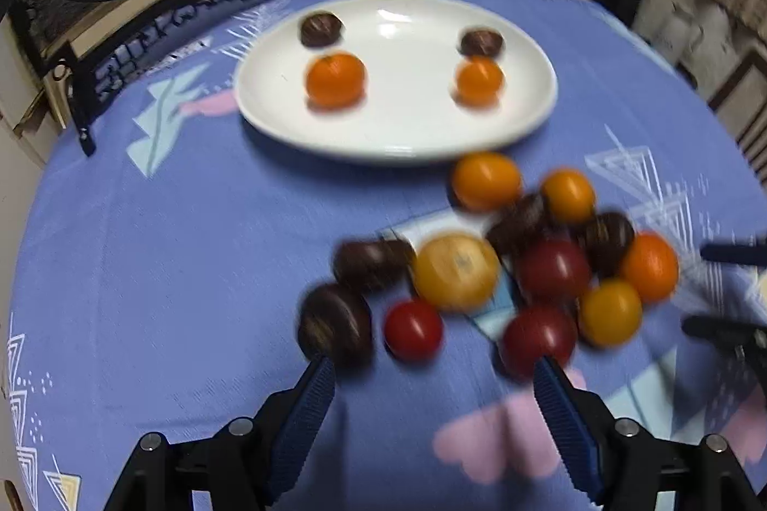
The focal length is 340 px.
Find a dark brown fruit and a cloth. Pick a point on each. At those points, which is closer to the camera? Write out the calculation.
Dark brown fruit: pixel (335, 316), depth ~ 14.1 cm
Cloth: pixel (171, 254), depth ~ 17.3 cm
Comparison: 14.1 < 17.3
Answer: dark brown fruit
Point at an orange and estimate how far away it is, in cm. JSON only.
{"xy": [649, 264], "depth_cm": 16.0}
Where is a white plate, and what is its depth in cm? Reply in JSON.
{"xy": [405, 36], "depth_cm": 26.6}
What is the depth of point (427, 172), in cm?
21.0
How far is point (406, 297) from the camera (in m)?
0.177
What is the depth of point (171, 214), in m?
0.184
